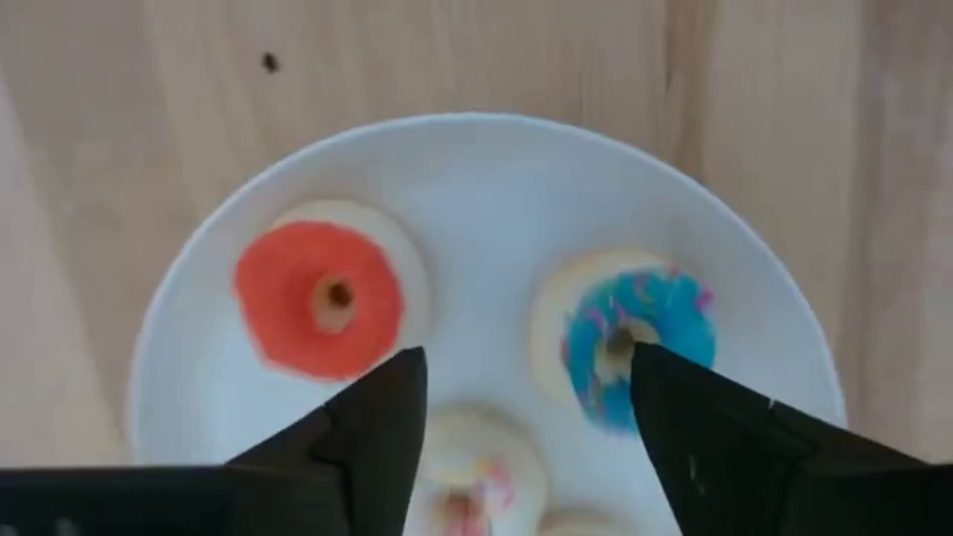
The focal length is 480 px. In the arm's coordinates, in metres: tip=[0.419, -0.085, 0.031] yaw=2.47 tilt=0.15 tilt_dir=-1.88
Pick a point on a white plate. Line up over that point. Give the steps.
White plate: pixel (492, 164)
Where the gripper would land: (521, 312)
Error right in the picture: about -0.009 m
Error up in the picture: about 0.043 m
Picture right, in the arm's axes = (cos(yaw), sin(yaw)) = (cos(2.47), sin(2.47)) = (-0.783, 0.622)
Picture up, in the arm's axes = (-sin(yaw), cos(yaw)) = (-0.622, -0.783)
Move = error right * picture right + error up * picture up = -0.009 * (-0.783, 0.622) + 0.043 * (-0.622, -0.783) = (-0.020, -0.039) m
Target = tip + move = (0.419, -0.085) + (-0.020, -0.039) = (0.399, -0.124) m
Length of the move = sqrt((-0.020)^2 + (-0.039)^2) = 0.044 m
Lined up to begin with (within 0.02 m)? 0.044 >= 0.02, so no
